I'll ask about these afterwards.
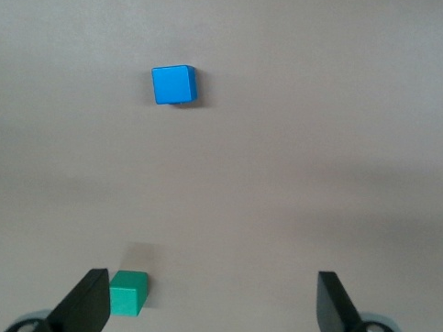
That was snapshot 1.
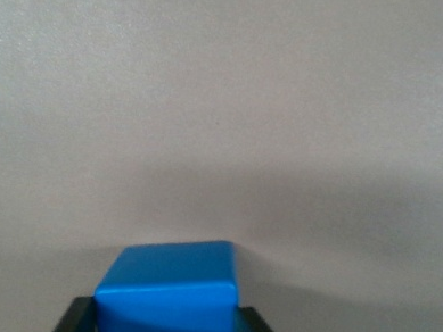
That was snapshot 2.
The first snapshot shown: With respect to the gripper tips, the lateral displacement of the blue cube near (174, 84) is 7.4 cm left.
